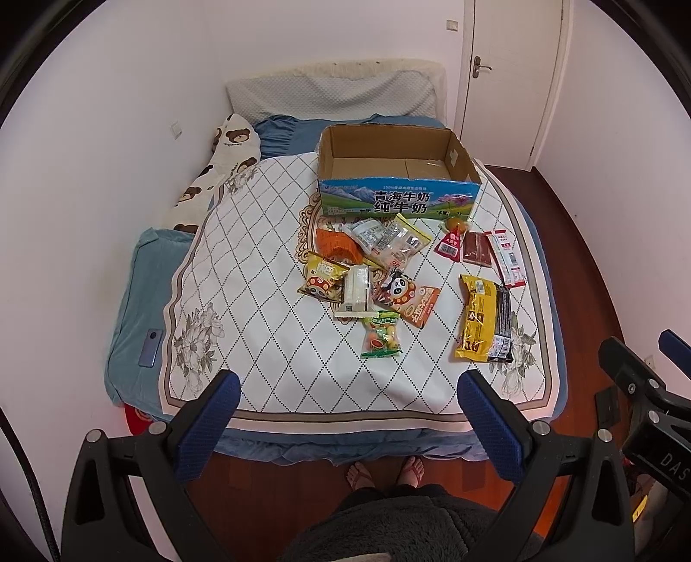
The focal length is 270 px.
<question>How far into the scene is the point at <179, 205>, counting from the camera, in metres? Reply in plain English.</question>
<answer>The z-distance from the camera to the point at <179, 205> is 1.038 m.</answer>
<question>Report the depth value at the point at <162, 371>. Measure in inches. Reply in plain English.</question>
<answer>The point at <162, 371> sits 18.5 in from the camera.</answer>
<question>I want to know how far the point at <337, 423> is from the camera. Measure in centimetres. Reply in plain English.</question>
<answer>The range from the camera to the point at <337, 423> is 45.3 cm.</answer>
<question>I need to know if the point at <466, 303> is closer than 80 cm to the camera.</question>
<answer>Yes</answer>
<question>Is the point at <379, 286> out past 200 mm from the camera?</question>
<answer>Yes</answer>
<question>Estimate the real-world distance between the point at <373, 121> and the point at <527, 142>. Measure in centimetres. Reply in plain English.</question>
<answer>The 3D distance between the point at <373, 121> and the point at <527, 142> comes to 140.3 cm.</answer>
